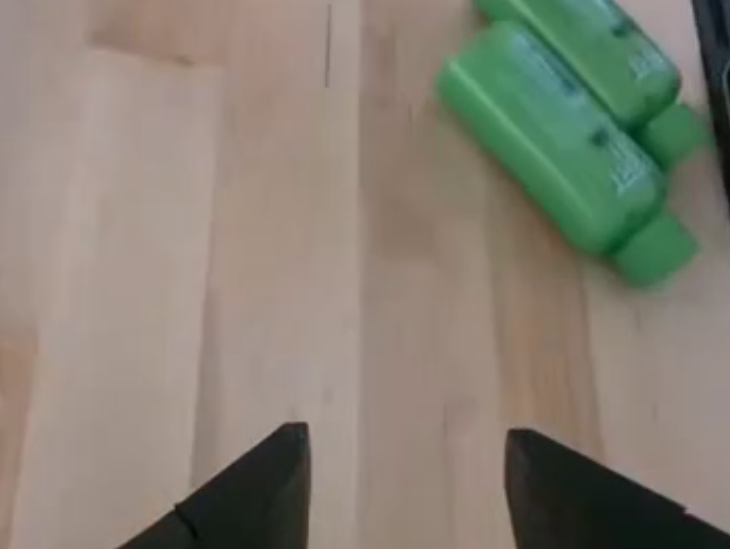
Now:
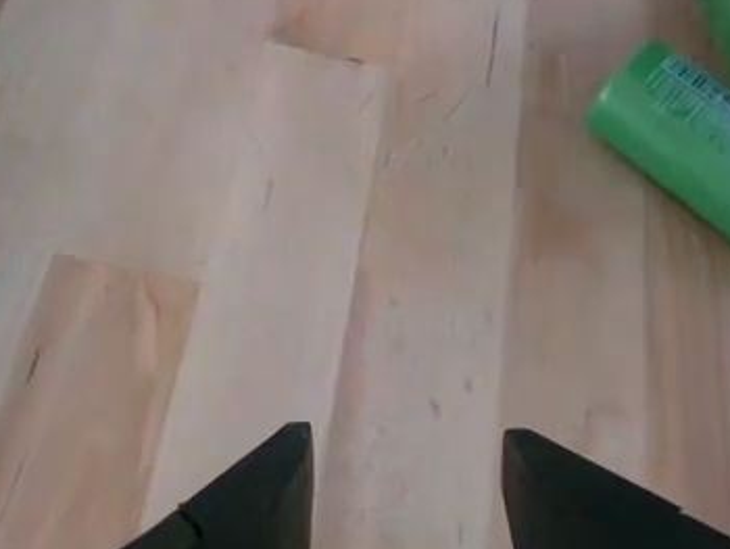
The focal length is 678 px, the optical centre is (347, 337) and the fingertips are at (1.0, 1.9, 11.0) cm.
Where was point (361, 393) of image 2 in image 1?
[221, 417]
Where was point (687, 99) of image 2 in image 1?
[530, 76]
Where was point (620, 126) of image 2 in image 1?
[471, 98]
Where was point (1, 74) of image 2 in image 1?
out of view
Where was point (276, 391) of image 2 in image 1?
[135, 427]
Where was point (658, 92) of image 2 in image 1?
[504, 67]
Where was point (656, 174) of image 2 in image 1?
[501, 152]
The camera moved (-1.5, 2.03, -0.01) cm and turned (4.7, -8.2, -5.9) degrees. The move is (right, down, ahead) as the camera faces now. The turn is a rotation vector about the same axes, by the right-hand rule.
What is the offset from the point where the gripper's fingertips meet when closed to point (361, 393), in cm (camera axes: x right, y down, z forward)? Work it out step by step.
Match in image 1: (221, 417)
Lens distortion: small
With the camera's turn undone = (221, 417) rotated by (-4.7, 8.2, 5.9) degrees = (308, 464)
Disparity in y = 464 - 393 = 71 px
Pixels from centre = 464 - 337 = 127 px
Depth = (focal length * move down - pixels from centre * move ahead) / disparity = (678 * 2.03 - 127 * (-0.01)) / 71 = (1376.34 - (-1.27)) / 71 = 1377.61 / 71 = 19.4 cm
Right of the camera = (x - centre x) * depth / focal length = (361 - 347) * 19.4 / 678 = 0.4 cm
Down from the camera = (y - centre y) * depth / focal length = (393 - 337) * 19.4 / 678 = 1.6 cm
From the fingertips = (right, down, depth) - fingertips = (0.4, 1.6, 19.4) - (1.0, 1.9, 11.0) = (-0.6, -0.3, 8.4) cm
Between the fingers? no
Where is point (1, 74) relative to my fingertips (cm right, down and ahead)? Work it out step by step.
Match in image 1: out of view, so can't triangulate
Depth ≈ 21.3 cm
Right of the camera ≈ -11.0 cm
Down from the camera ≈ -8.4 cm
From the fingertips = (right, down, depth) - fingertips = (-11.0, -8.4, 21.3) - (1.0, 1.9, 11.0) = (-12.0, -10.3, 10.3) cm
Between the fingers? no
